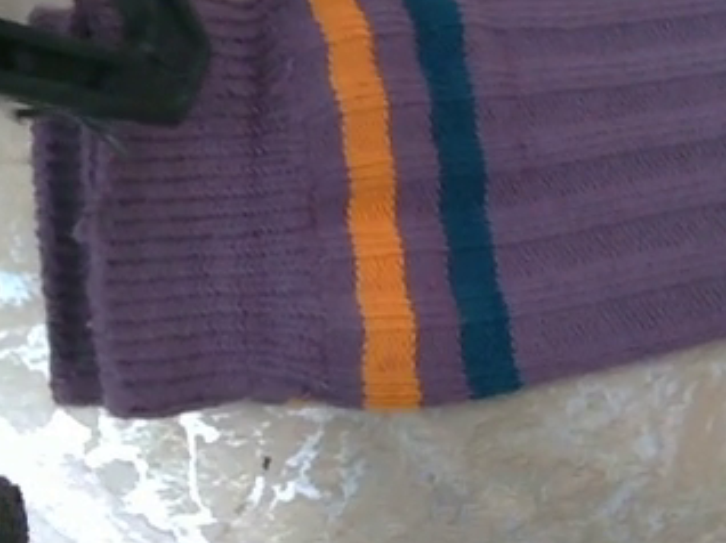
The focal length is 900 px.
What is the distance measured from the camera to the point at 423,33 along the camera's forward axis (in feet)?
0.544

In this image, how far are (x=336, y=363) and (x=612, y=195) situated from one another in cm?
5.9

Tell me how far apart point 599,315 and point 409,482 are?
1.86 inches

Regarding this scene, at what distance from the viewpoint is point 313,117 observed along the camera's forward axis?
0.161 metres

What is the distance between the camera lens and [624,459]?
0.548 ft

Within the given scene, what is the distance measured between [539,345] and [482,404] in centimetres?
1.7

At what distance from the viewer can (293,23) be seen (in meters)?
0.165

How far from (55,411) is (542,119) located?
0.365 ft

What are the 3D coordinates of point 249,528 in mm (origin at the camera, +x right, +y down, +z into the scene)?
(-21, 49, 173)

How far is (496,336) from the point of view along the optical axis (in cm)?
16.2

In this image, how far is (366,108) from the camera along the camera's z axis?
163 millimetres

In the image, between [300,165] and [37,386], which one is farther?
[37,386]

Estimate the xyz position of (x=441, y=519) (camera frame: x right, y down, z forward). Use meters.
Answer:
(0.015, 0.046, 0.169)

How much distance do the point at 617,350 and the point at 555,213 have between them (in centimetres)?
2.7

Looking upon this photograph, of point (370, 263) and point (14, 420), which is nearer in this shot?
point (370, 263)

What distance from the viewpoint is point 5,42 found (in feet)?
0.429

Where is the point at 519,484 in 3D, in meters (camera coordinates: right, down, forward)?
(0.029, 0.040, 0.168)

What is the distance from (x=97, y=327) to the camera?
16.0 centimetres

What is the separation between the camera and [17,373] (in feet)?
0.603

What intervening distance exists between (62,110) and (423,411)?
0.085 meters
